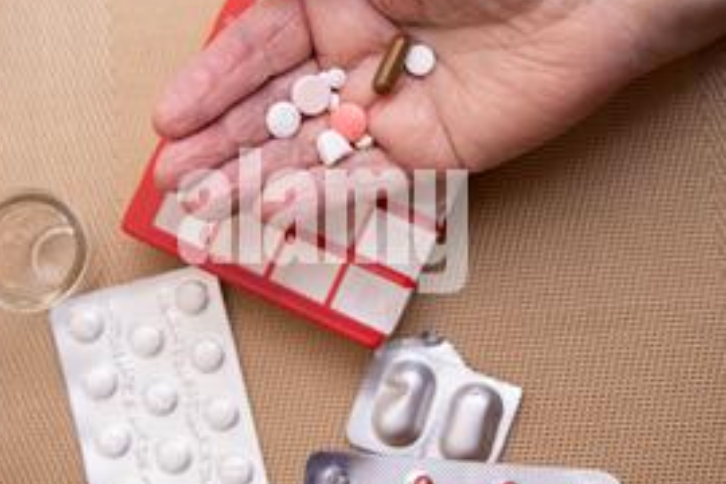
i need the depth for the blister pack with white capsules near (168, 436)
Answer: 69.4 cm
